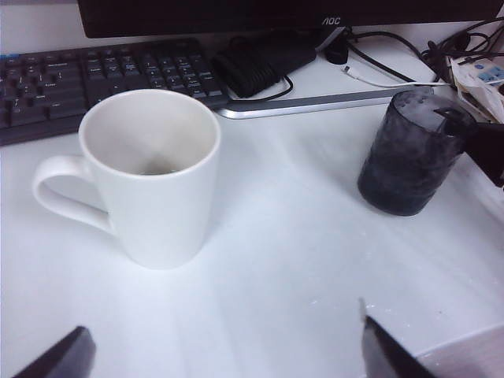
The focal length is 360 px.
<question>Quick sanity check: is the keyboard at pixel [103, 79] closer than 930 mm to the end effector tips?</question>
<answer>Yes.</answer>
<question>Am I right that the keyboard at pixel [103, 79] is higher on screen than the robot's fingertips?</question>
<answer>Yes.</answer>
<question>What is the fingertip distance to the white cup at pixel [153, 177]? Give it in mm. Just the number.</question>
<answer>125</answer>
